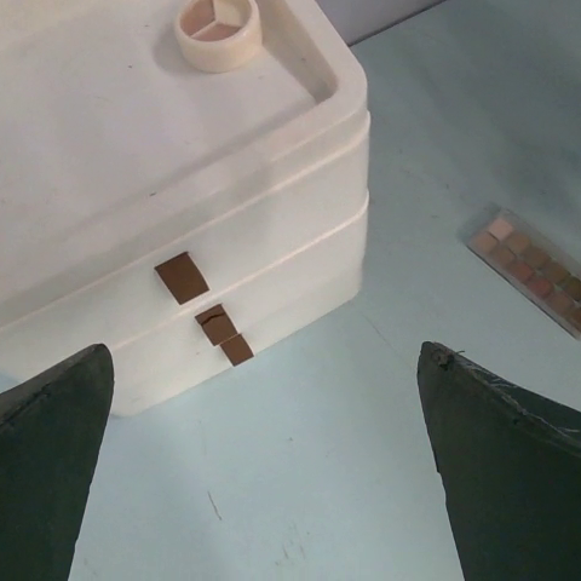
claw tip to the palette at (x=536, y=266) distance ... 16.0 in.
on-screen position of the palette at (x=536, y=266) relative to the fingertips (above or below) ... Above.
